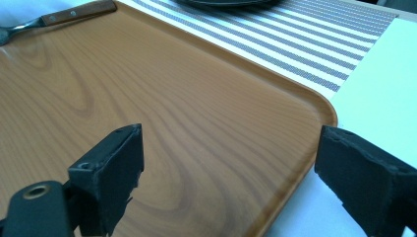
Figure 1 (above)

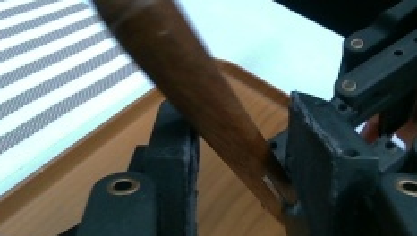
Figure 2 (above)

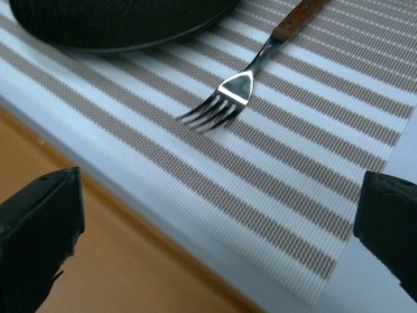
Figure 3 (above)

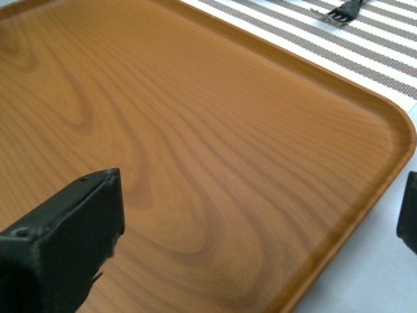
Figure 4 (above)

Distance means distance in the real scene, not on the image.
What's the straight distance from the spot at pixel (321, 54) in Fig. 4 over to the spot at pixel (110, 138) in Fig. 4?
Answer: 6.9 inches.
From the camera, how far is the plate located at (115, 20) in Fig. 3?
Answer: 8.6 inches.
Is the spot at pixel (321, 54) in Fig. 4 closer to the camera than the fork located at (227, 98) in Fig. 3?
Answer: No.
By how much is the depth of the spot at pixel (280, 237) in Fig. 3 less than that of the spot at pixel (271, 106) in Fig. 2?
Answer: 6.9 inches.
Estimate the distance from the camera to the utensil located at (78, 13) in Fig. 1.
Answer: 12.0 inches.
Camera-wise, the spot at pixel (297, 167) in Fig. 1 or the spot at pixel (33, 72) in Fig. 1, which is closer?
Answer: The spot at pixel (297, 167) in Fig. 1.
